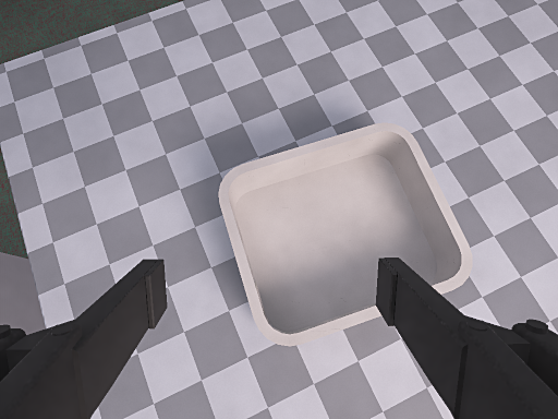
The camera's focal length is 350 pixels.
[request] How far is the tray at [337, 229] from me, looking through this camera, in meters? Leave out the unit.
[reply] 0.292
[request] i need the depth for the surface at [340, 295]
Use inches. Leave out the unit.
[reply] 10.9
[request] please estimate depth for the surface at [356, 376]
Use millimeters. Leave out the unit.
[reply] 262
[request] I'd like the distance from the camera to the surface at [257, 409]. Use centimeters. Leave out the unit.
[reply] 25.5
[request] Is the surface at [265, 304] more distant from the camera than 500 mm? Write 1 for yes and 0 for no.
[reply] 0
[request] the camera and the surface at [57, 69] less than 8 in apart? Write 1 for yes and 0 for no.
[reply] 0
